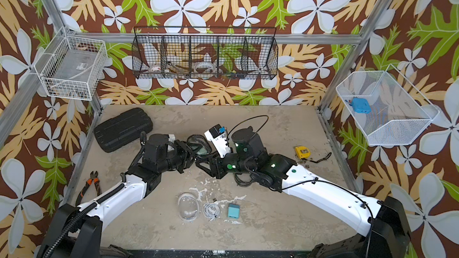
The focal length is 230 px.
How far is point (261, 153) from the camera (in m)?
0.596
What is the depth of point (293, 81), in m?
1.154
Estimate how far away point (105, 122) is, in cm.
109.6
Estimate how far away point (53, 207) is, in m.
0.887
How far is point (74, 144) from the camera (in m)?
1.050
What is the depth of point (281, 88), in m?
1.186
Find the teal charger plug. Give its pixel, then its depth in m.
(233, 210), 0.873 m
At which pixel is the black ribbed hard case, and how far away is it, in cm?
(135, 122), 109.8 cm
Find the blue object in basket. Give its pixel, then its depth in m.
(359, 105), 0.872 m
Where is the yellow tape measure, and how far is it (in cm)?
(302, 152), 103.1 cm
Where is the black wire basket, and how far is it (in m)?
(164, 53), 0.985 m
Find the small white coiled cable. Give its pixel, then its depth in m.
(212, 210), 0.891 m
